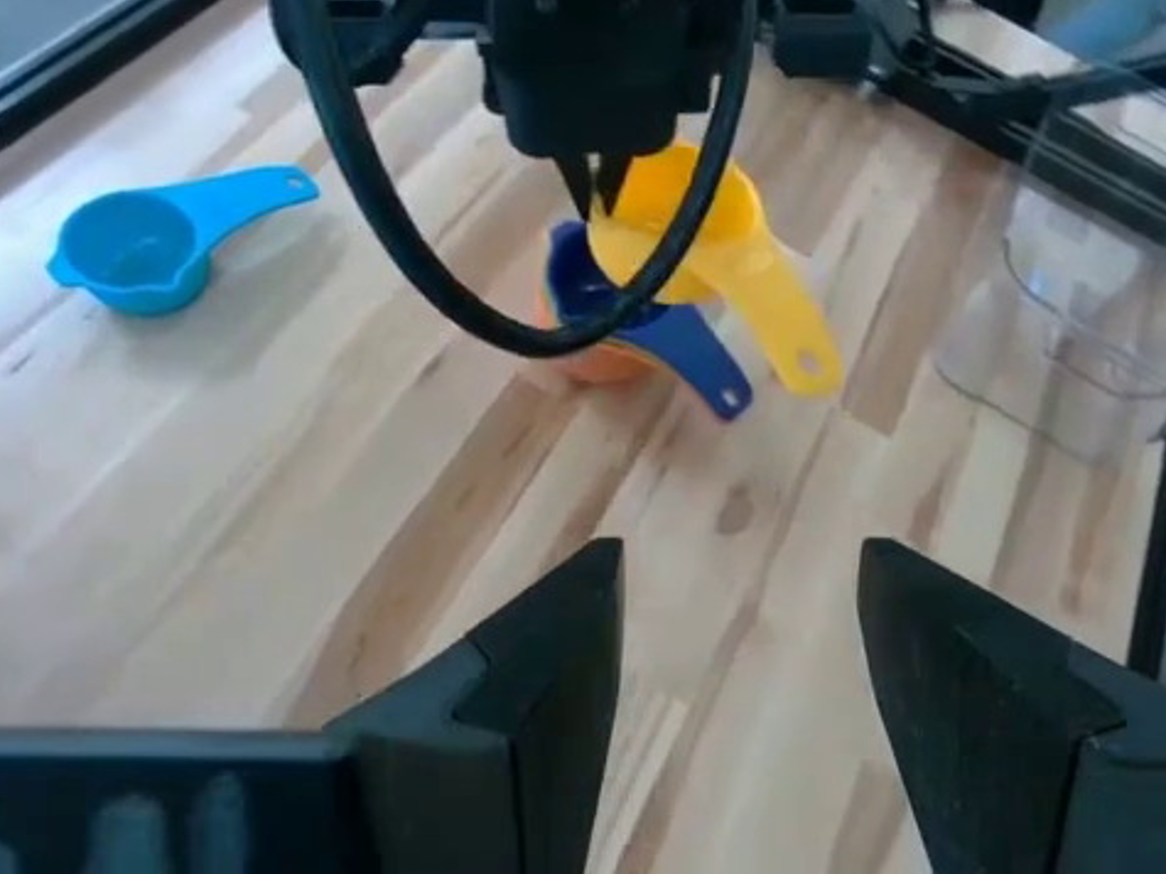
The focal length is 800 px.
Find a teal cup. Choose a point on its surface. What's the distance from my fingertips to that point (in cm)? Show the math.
Where the fingertips would meet: at (754, 578), depth ≈ 11.0 cm
Teal cup: at (138, 236), depth ≈ 43.6 cm
Ahead = object depth - fingertip depth = 43.6 - 11.0 = 32.6 cm
Right of the fingertips ≈ -31.0 cm
Down from the fingertips ≈ -13.1 cm
Total distance = √(ahead² + right² + down²) = √(32.6² + (-31.0)² + (-13.1)²) = 46.9 cm
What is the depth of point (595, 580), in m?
0.09
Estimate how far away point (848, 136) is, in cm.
63.2
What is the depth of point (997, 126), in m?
0.65
